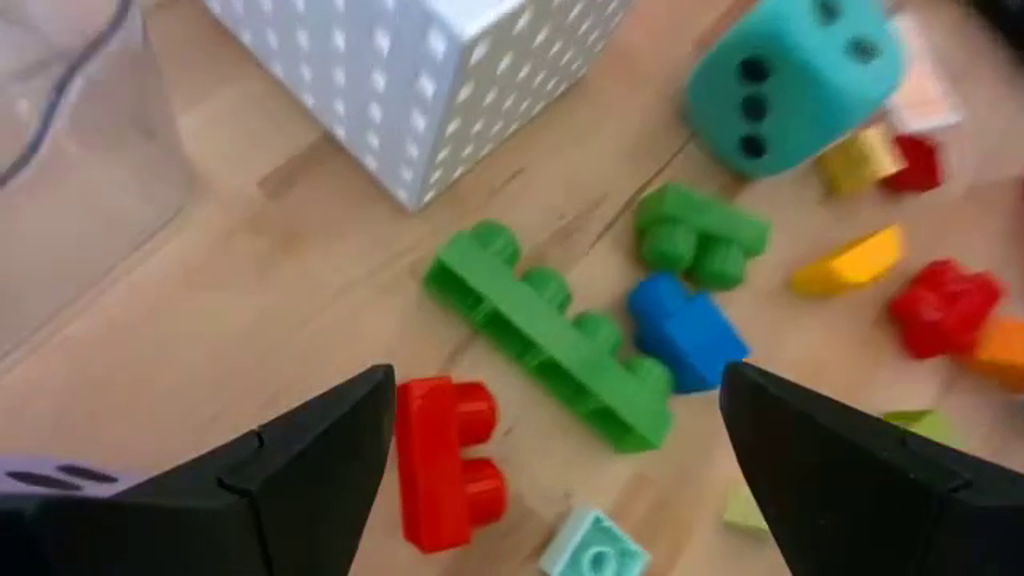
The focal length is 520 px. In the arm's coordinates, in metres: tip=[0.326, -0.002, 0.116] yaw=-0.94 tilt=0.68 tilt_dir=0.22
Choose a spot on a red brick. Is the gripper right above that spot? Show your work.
Red brick: pixel (448, 461)
Going straight down, the gripper lands at: (462, 406)
Gap right in the picture: about -0.006 m
Gap up in the picture: about -0.020 m
Picture right, in the arm's axes = (cos(yaw), sin(yaw)) = (cos(-0.94), sin(-0.94)) = (0.590, -0.808)
Picture up, in the arm's axes = (-sin(yaw), cos(yaw)) = (0.808, 0.590)
Move = gap right * picture right + gap up * picture up = -0.006 * (0.590, -0.808) + (-0.020) * (0.808, 0.590) = (-0.020, -0.007) m
New position = tip + move = (0.326, -0.002) + (-0.020, -0.007) = (0.306, -0.009) m
Distance to move = sqrt((-0.020)^2 + (-0.007)^2) = 0.021 m
Lined up (within 0.02 m)? 0.021 >= 0.02, so no
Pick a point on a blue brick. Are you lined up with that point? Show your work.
Blue brick: pixel (682, 327)
Going straight down, the gripper lands at: (462, 406)
Gap right in the picture: about 0.103 m
Gap up in the picture: about 0.038 m
Picture right, in the arm's axes = (cos(yaw), sin(yaw)) = (cos(-0.94), sin(-0.94)) = (0.590, -0.808)
Picture up, in the arm's axes = (-sin(yaw), cos(yaw)) = (0.808, 0.590)
Move = gap right * picture right + gap up * picture up = 0.103 * (0.590, -0.808) + 0.038 * (0.808, 0.590) = (0.091, -0.061) m
New position = tip + move = (0.326, -0.002) + (0.091, -0.061) = (0.417, -0.063) m
Distance to move = sqrt(0.091^2 + (-0.061)^2) = 0.110 m
Lined up (within 0.02 m)? 0.110 >= 0.02, so no
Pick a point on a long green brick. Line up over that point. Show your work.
Long green brick: pixel (551, 340)
Going straight down, the gripper lands at: (462, 406)
Gap right in the picture: about 0.036 m
Gap up in the picture: about 0.028 m
Picture right, in the arm's axes = (cos(yaw), sin(yaw)) = (cos(-0.94), sin(-0.94)) = (0.590, -0.808)
Picture up, in the arm's axes = (-sin(yaw), cos(yaw)) = (0.808, 0.590)
Move = gap right * picture right + gap up * picture up = 0.036 * (0.590, -0.808) + 0.028 * (0.808, 0.590) = (0.044, -0.013) m
New position = tip + move = (0.326, -0.002) + (0.044, -0.013) = (0.370, -0.015) m
Distance to move = sqrt(0.044^2 + (-0.013)^2) = 0.046 m
Lined up already (within 0.02 m)? 0.046 >= 0.02, so no
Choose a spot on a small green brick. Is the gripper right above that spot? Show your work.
Small green brick: pixel (701, 236)
Going straight down, the gripper lands at: (462, 406)
Gap right in the picture: about 0.125 m
Gap up in the picture: about 0.088 m
Picture right, in the arm's axes = (cos(yaw), sin(yaw)) = (cos(-0.94), sin(-0.94)) = (0.590, -0.808)
Picture up, in the arm's axes = (-sin(yaw), cos(yaw)) = (0.808, 0.590)
Move = gap right * picture right + gap up * picture up = 0.125 * (0.590, -0.808) + 0.088 * (0.808, 0.590) = (0.145, -0.049) m
New position = tip + move = (0.326, -0.002) + (0.145, -0.049) = (0.471, -0.051) m
Distance to move = sqrt(0.145^2 + (-0.049)^2) = 0.153 m
Lined up (within 0.02 m)? 0.153 >= 0.02, so no
